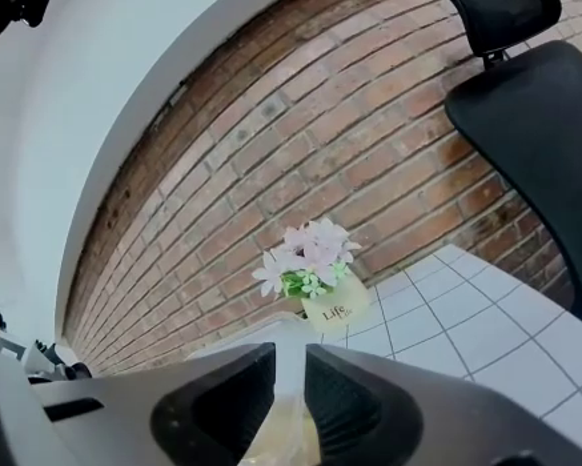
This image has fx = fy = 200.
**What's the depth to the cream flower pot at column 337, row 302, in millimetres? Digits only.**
328

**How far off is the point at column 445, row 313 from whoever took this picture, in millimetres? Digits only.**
209

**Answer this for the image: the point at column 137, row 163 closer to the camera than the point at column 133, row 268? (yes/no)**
yes

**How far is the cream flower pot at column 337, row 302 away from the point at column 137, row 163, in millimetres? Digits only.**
721

